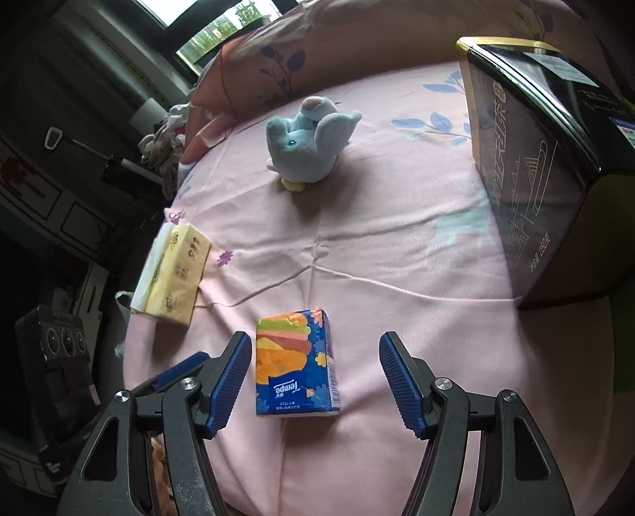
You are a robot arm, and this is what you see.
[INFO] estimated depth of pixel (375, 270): 0.183 metres
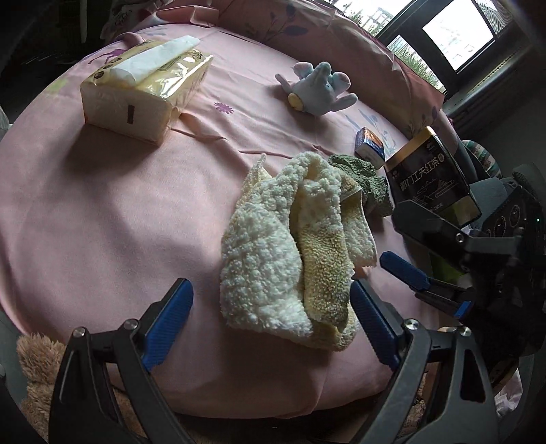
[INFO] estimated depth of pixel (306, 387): 0.117 metres
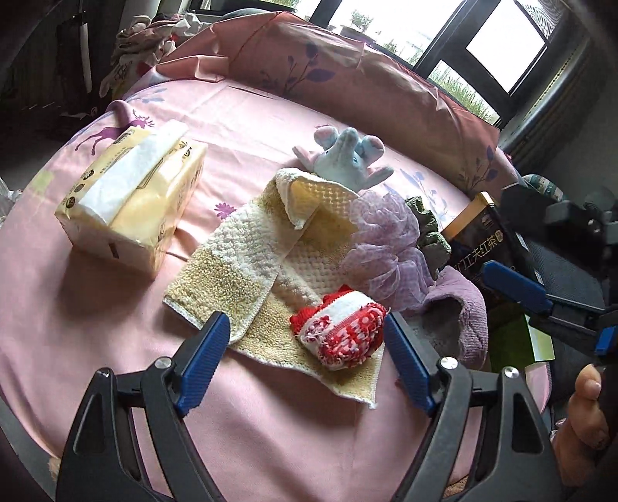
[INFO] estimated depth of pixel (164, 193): 0.139 metres
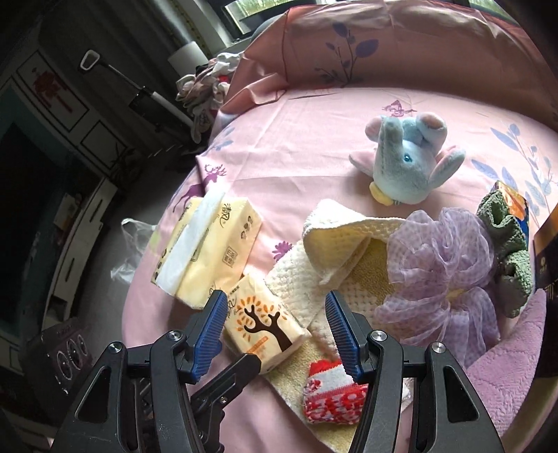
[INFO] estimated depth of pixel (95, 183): 1.391 metres
